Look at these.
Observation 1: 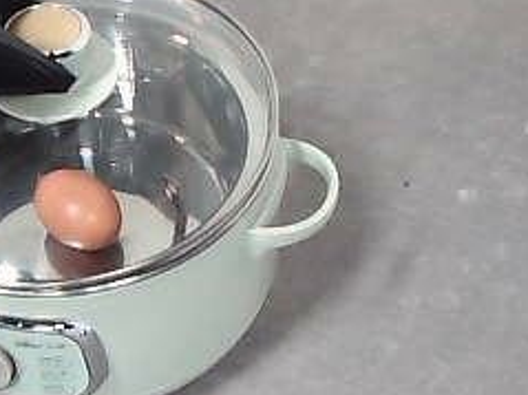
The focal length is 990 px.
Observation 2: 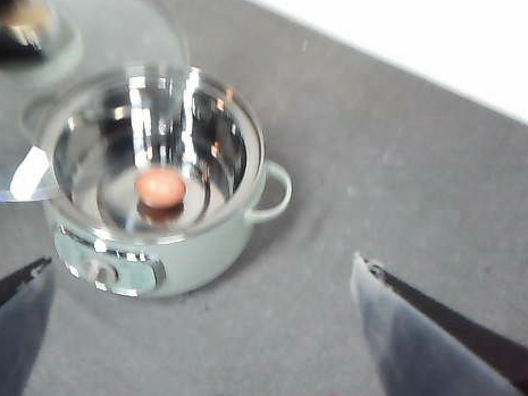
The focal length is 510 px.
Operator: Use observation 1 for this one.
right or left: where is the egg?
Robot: left
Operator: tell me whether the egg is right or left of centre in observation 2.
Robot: left
